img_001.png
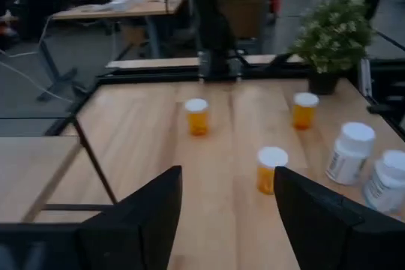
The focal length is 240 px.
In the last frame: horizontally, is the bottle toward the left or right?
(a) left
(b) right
b
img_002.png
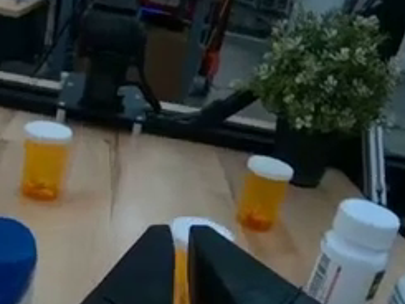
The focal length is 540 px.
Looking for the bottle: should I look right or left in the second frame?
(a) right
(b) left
a
